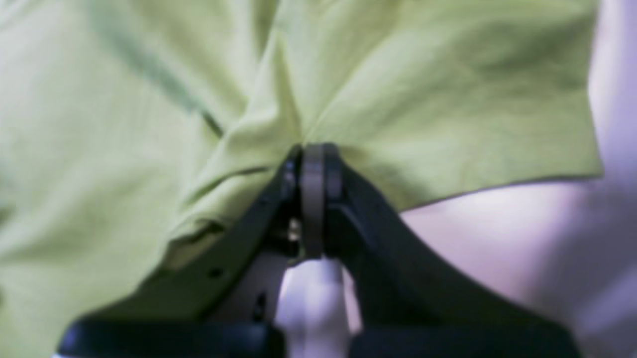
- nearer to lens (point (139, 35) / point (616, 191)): point (616, 191)
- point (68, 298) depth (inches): 5
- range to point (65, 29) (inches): 6
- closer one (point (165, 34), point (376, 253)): point (376, 253)
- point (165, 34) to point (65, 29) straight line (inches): 2
